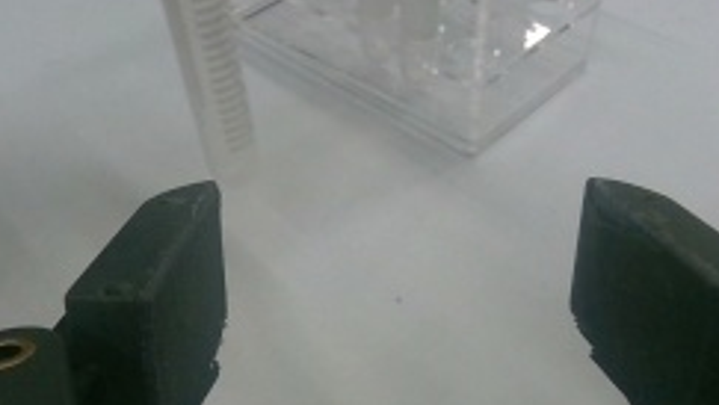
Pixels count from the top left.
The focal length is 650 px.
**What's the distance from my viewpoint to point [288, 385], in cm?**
Somewhere near 18.5 centimetres.

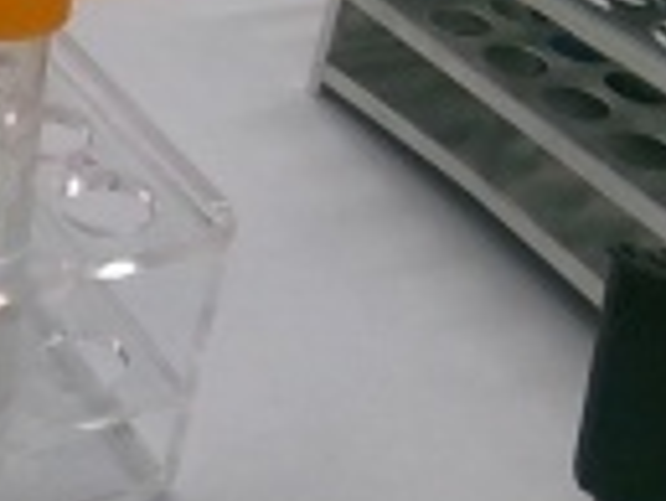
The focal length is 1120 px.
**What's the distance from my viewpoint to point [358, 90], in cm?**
Somewhere near 36.2 centimetres.

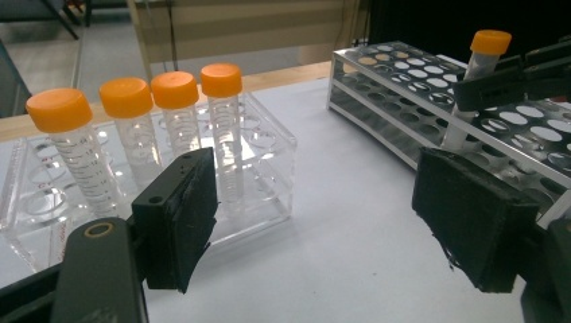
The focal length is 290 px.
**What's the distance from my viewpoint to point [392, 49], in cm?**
Somewhere near 33.6 centimetres.

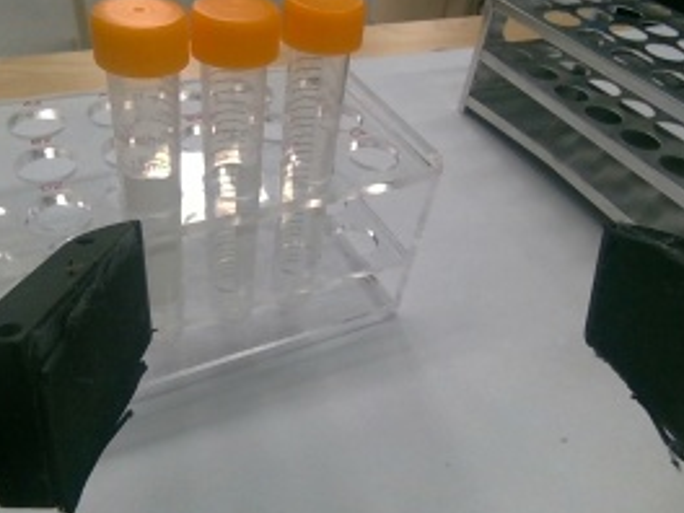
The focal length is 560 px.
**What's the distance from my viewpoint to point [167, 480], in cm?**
Somewhere near 16.7 centimetres.

